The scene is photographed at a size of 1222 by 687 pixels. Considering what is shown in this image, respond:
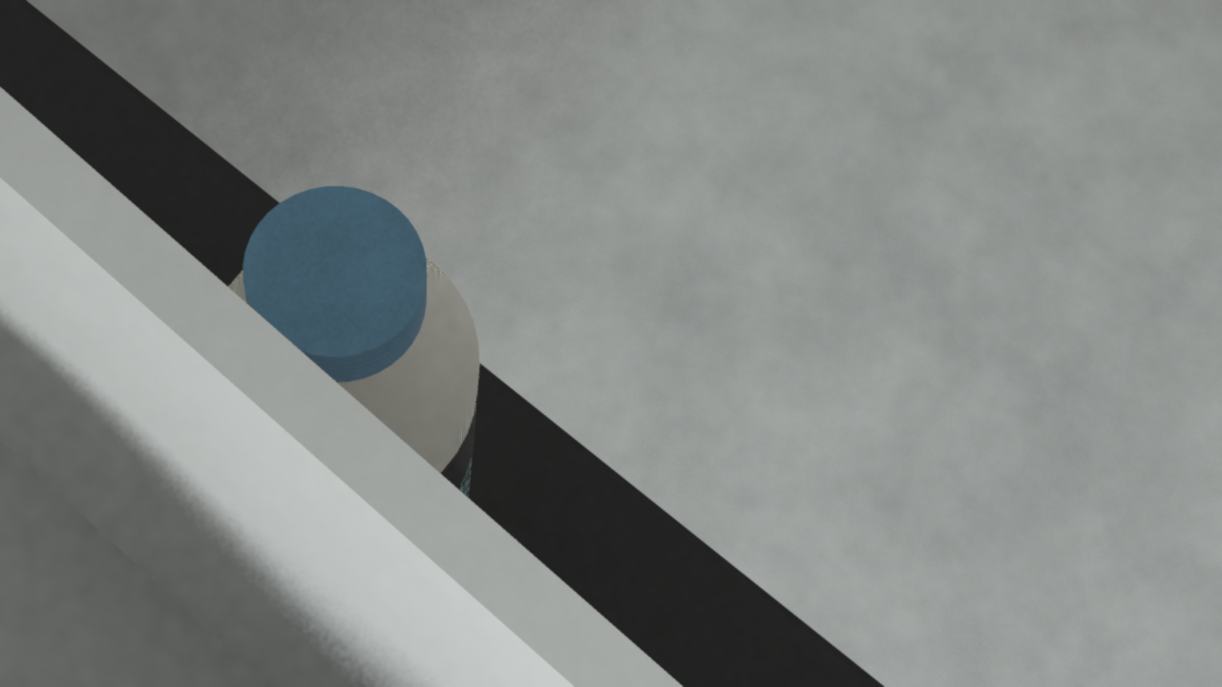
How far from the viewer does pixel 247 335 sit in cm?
32.9

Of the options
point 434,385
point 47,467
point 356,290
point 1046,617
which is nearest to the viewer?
point 356,290

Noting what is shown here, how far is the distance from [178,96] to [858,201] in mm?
379

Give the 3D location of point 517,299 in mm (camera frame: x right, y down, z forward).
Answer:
(-50, -24, 1364)

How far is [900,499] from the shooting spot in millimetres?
1343

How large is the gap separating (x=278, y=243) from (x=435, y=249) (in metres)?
0.957

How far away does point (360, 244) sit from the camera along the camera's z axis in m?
0.416

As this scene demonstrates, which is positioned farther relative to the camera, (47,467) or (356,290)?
(47,467)

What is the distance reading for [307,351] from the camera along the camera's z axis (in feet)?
1.341

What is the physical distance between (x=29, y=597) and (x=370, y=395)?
0.140m

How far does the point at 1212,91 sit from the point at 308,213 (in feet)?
3.611

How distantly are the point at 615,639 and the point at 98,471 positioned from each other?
0.601 ft

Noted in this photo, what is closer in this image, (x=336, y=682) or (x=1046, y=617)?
(x=336, y=682)

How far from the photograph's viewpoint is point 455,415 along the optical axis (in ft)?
1.476

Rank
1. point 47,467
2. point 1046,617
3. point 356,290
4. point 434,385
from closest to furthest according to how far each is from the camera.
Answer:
point 356,290 < point 434,385 < point 47,467 < point 1046,617

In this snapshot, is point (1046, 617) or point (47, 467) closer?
point (47, 467)

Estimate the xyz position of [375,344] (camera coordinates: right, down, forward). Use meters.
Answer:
(-0.038, 0.000, 0.410)

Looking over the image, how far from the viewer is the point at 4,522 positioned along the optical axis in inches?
21.23

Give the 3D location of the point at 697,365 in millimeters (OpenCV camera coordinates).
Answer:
(46, 12, 1359)

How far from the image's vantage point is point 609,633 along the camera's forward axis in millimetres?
319

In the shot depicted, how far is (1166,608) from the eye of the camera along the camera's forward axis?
1.334 m

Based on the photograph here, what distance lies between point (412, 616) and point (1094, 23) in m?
1.152

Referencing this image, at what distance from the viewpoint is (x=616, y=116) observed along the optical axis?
4.609ft
